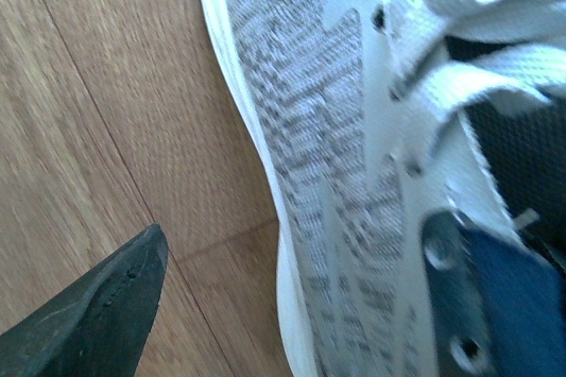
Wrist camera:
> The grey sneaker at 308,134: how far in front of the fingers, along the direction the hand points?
0.9 cm in the pointing direction.
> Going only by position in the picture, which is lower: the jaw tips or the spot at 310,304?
In the picture, the spot at 310,304 appears lower than the jaw tips.
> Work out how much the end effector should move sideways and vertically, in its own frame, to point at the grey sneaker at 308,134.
You'd move 0.6 cm to the left and 2.4 cm up.
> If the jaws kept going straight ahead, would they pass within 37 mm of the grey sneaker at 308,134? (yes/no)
Yes.
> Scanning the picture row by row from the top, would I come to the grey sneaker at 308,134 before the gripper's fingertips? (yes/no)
Yes.
